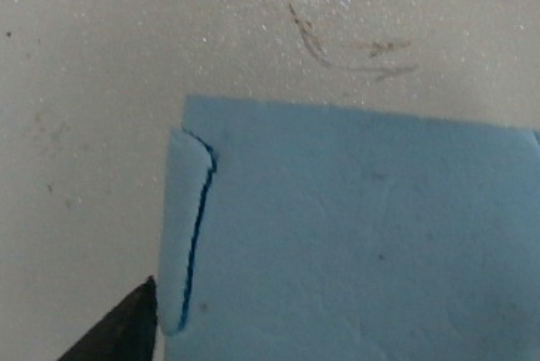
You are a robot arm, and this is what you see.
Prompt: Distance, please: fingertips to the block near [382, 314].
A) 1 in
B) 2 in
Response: A) 1 in

